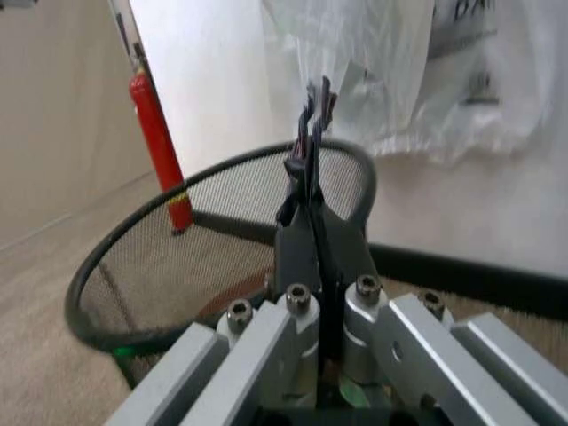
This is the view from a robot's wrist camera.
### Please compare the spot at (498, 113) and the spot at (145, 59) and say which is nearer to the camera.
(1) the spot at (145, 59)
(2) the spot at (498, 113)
2

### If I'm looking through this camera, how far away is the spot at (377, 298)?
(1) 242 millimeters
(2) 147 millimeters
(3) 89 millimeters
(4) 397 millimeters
3

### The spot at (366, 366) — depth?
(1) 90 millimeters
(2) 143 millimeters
1

